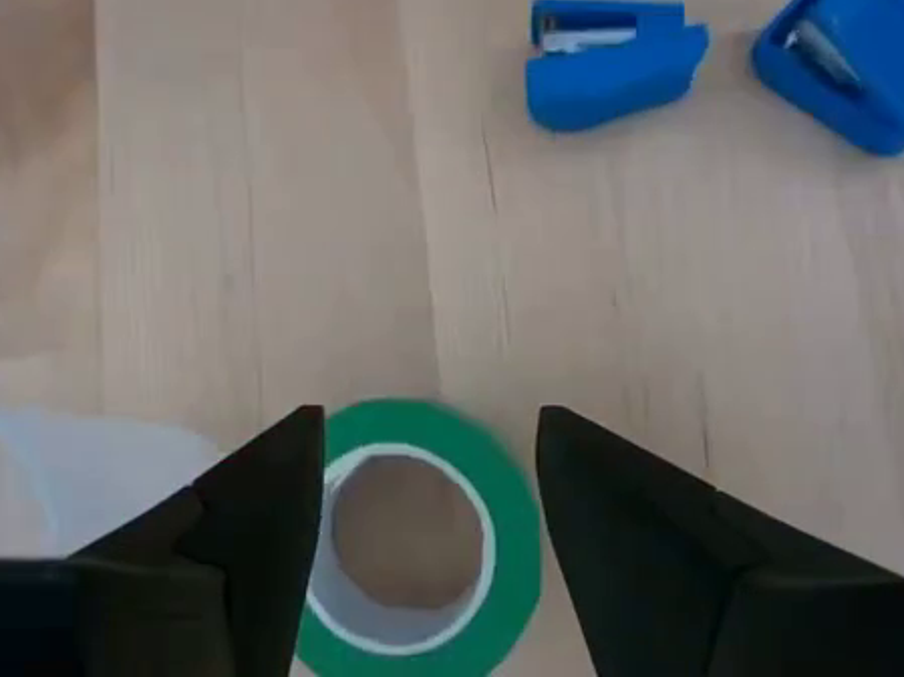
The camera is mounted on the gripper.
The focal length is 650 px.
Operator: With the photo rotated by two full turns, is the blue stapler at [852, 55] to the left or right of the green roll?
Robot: Right
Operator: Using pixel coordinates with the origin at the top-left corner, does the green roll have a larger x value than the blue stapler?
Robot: No
